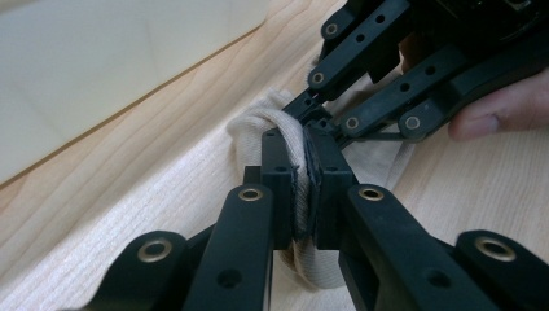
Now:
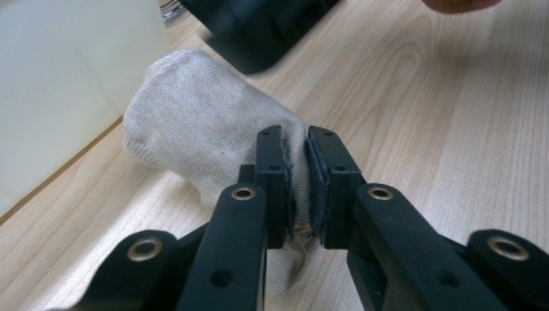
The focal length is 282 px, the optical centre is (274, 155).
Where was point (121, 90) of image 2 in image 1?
[236, 23]
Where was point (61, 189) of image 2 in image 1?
[184, 86]
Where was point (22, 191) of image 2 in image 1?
[162, 79]
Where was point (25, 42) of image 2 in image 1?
out of view
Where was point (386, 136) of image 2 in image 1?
hidden
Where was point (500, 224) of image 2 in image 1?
[495, 167]
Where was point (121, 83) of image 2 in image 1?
[238, 17]
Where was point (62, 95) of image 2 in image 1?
[211, 13]
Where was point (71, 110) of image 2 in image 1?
[209, 27]
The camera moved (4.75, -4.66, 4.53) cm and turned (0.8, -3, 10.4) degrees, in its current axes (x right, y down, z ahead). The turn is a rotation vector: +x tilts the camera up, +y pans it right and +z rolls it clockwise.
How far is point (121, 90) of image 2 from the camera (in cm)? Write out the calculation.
In image 1: (236, 23)
Lens distortion: small
Without the rotation = (236, 23) rotated by (-0.8, 3, -10.4) degrees = (229, 36)
Shift in x = 229 - 121 = 108 px
Pixels from centre = 229 - 274 = -45 px
Depth = (focal length * move right - pixels from centre * move ahead) / shift = (282 * 4.75 - (-45) * 4.53) / 108 = (1339.5 - (-203.85)) / 108 = 1543.35 / 108 = 14.3 cm
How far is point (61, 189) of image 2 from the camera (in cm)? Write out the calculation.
In image 1: (184, 86)
Lens distortion: small
Without the rotation = (184, 86) rotated by (-0.8, 3, -10.4) degrees = (190, 107)
Shift in x = 190 - 61 = 129 px
Pixels from centre = 190 - 274 = -84 px
Depth = (focal length * move right - pixels from centre * move ahead) / shift = (282 * 4.75 - (-84) * 4.53) / 129 = (1339.5 - (-380.52)) / 129 = 1720.02 / 129 = 13.3 cm
